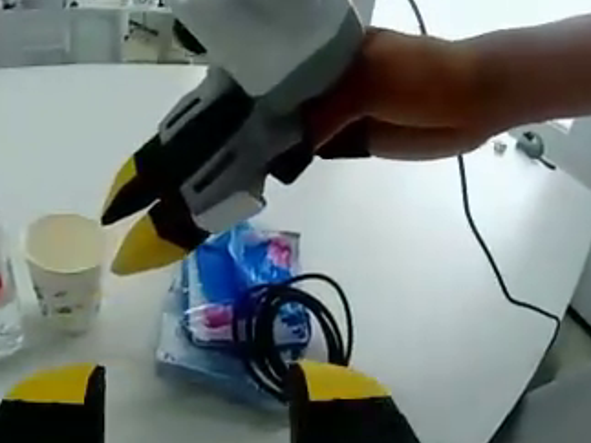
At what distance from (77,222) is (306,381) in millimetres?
244

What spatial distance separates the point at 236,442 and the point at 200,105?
0.229 m

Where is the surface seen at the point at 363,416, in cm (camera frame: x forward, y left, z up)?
(8.8, -1.9, -4.8)

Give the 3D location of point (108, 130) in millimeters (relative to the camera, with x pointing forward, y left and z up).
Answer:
(592, 315, 156)

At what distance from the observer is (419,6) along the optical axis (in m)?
2.551

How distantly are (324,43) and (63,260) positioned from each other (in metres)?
0.251

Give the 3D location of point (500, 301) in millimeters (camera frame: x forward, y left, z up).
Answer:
(497, -304, -115)

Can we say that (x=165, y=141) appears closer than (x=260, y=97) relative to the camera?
No

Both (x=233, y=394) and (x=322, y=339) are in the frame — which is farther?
(x=322, y=339)

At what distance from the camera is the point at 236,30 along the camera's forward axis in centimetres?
13.5

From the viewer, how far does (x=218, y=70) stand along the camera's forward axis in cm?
20.5

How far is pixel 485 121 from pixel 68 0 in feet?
10.254

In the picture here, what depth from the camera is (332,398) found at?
0.096 meters

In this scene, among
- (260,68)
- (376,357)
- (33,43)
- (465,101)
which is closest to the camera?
(260,68)

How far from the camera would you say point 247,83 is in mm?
152

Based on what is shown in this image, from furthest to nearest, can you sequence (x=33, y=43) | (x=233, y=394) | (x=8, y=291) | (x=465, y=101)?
(x=33, y=43) → (x=233, y=394) → (x=8, y=291) → (x=465, y=101)

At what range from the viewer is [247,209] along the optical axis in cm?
18.8

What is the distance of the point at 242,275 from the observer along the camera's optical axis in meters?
0.336

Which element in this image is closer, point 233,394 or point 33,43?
point 233,394

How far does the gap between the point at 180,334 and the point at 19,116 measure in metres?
0.562

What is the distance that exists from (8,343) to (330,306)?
303mm

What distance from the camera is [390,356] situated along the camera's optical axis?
14.21 inches

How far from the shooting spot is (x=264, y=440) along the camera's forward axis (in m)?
0.253
